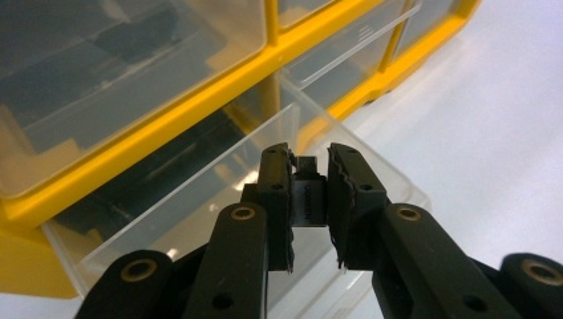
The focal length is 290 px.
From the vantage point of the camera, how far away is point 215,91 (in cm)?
12.1

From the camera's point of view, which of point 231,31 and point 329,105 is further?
point 329,105

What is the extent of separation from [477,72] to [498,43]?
56 millimetres

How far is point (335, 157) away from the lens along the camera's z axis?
0.316 feet

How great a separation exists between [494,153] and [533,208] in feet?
0.162

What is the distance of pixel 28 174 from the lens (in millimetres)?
91

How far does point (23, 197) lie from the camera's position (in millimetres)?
96

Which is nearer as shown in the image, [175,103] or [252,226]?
[252,226]

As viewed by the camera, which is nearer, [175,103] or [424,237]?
[424,237]

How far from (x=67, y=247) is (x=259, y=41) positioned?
4.42 inches

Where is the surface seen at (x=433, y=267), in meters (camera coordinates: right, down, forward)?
(0.029, 0.021, 0.055)

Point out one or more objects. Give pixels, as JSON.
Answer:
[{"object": "clear plastic drawer", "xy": [219, 193]}]

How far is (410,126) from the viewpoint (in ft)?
0.833

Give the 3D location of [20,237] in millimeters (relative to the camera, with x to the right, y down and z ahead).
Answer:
(-86, 25, 94)

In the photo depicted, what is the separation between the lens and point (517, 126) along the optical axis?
0.829 ft

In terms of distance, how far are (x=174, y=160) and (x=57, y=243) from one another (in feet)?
0.405

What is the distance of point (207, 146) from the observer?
0.231 metres

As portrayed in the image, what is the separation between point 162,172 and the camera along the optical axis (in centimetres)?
22.0
